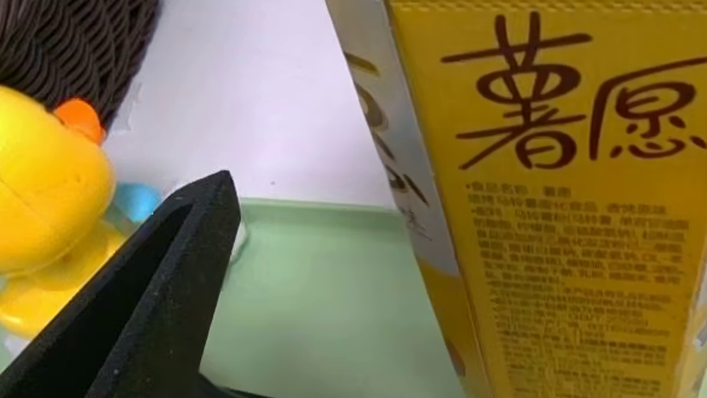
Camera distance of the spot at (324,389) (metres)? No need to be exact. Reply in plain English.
The spot at (324,389) appears at a camera distance of 0.28 m.

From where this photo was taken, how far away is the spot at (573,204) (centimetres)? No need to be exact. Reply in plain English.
Measured from the camera, the spot at (573,204) is 11 cm away.

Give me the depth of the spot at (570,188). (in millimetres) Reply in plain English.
The spot at (570,188) sits 104 mm from the camera.

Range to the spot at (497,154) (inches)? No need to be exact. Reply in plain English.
The distance from the camera to the spot at (497,154) is 4 in.

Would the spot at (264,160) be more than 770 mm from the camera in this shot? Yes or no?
no

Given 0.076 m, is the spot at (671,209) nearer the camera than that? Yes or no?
no

